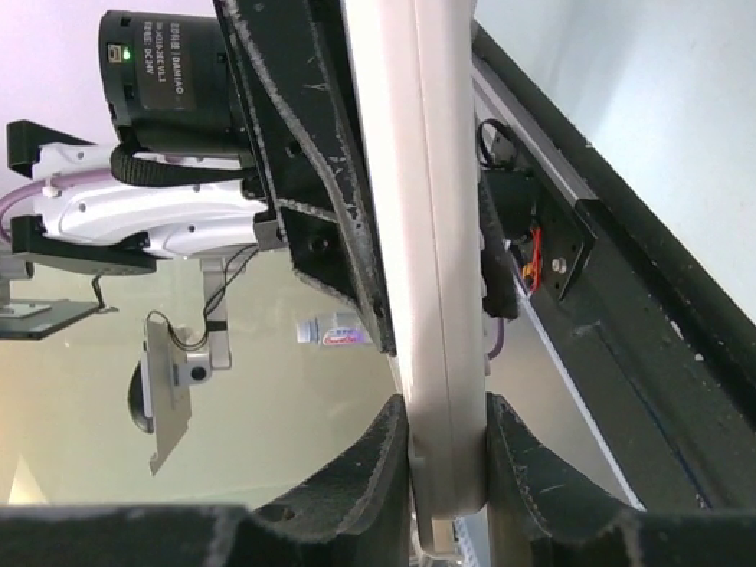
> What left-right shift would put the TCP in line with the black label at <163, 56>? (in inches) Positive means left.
4.5
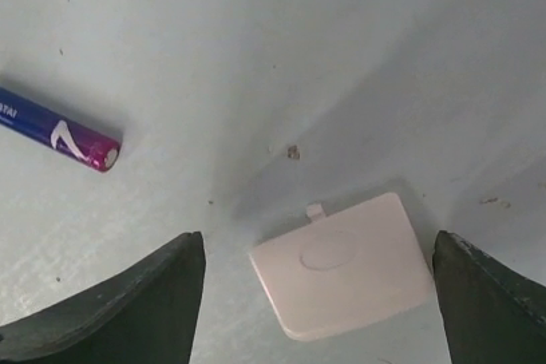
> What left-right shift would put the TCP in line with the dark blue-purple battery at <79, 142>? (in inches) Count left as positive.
2.7
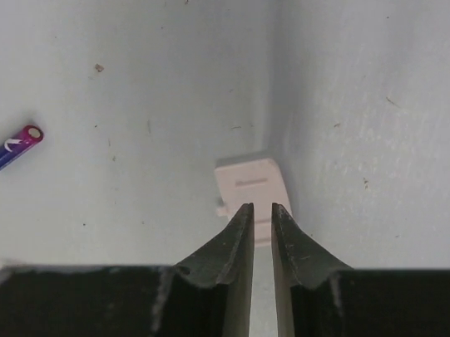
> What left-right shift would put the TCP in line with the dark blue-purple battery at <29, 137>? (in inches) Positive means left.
4.9
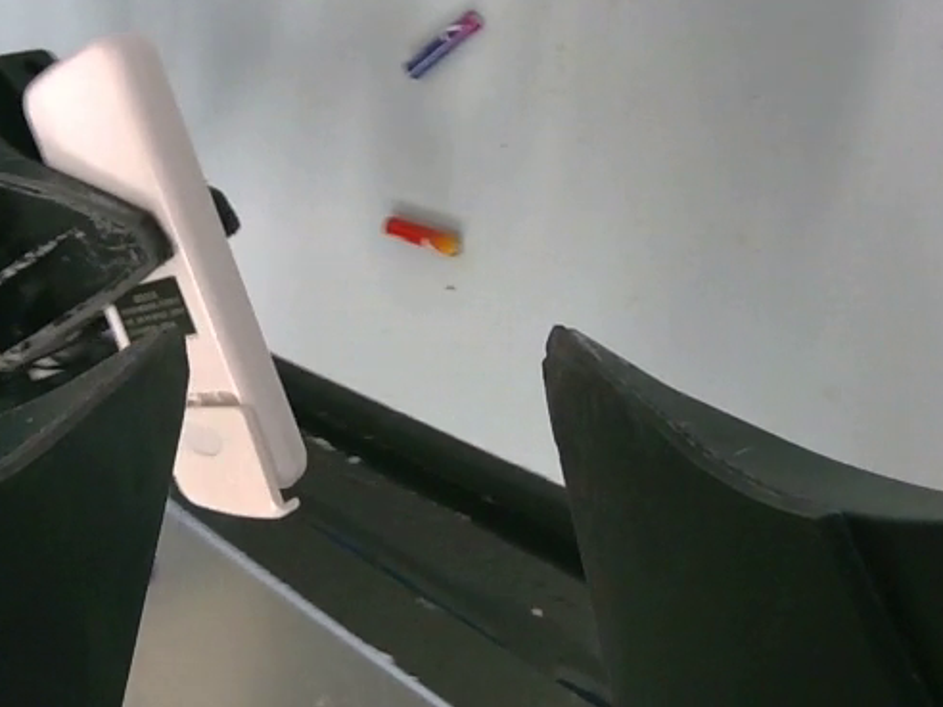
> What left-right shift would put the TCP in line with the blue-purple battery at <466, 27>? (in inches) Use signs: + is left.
-1.8
